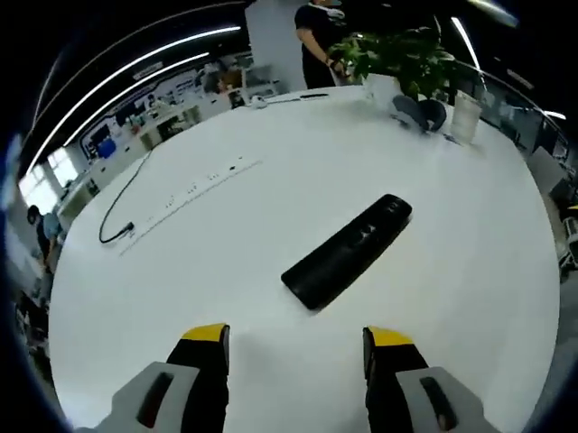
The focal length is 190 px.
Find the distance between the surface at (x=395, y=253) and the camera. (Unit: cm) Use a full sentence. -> Relative to the camera, the surface at (x=395, y=253) sits at a depth of 16.5 centimeters.
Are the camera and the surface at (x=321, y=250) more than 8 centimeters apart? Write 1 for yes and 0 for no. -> 1
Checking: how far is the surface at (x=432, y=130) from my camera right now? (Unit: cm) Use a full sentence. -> In this image, the depth of the surface at (x=432, y=130) is roughly 36.9 centimeters.
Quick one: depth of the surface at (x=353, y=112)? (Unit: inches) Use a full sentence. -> Measured from the camera, the surface at (x=353, y=112) is 18.1 inches away.
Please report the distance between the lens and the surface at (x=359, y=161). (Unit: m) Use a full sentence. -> The camera is separated from the surface at (x=359, y=161) by 0.271 meters.
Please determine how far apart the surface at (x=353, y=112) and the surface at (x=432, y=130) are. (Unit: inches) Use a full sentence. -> In the real scene, the surface at (x=353, y=112) and the surface at (x=432, y=130) are separated by 9.1 inches, point to point.
